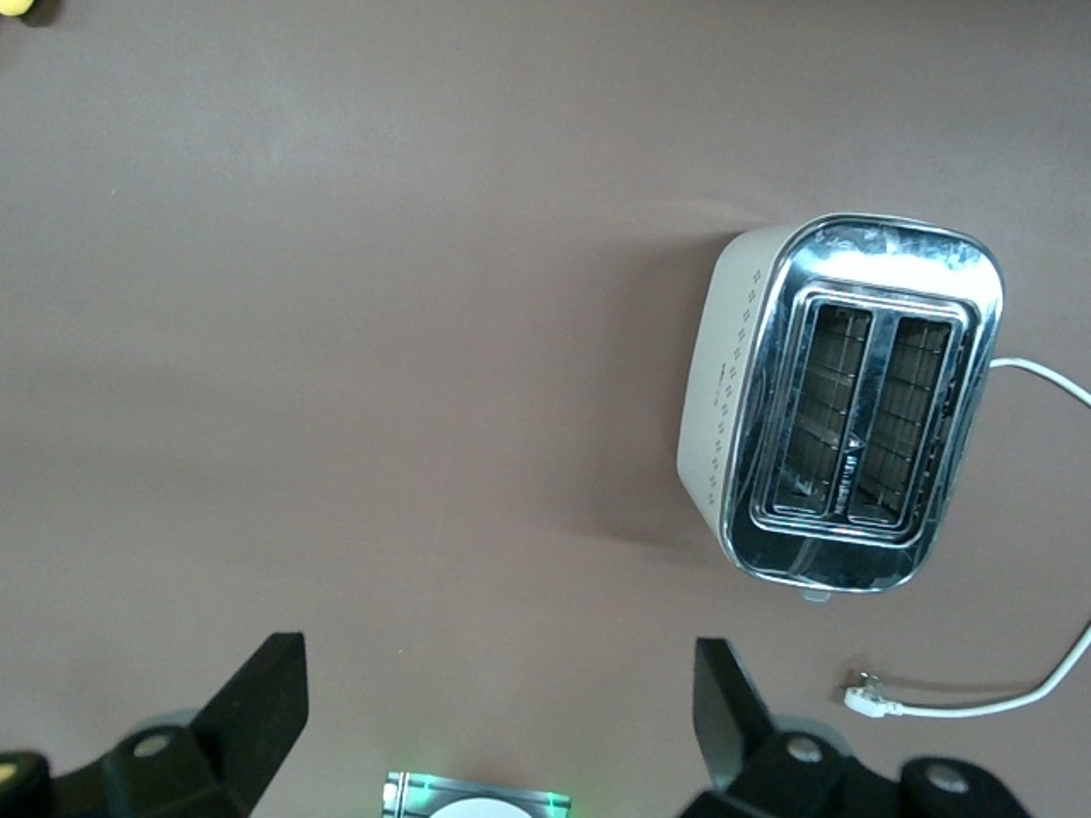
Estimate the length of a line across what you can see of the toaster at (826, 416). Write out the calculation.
Physical size ≈ 24.6 cm
Edge pixels: (785, 582), (877, 215)
Size in pixels = √((877 − 785)² + (582 − 215)²) = 378 px
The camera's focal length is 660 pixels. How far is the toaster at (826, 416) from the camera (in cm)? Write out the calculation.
Distance = focal length × physical size / size in pixels = 660 × 24.6 / 378 = 43.0 cm
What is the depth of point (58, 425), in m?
0.608
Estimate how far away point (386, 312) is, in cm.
58.8
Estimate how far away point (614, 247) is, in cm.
57.7
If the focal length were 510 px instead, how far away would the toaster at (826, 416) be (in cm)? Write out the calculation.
Distance = focal length × physical size / size in pixels = 510 × 24.6 / 378 = 33.2 cm
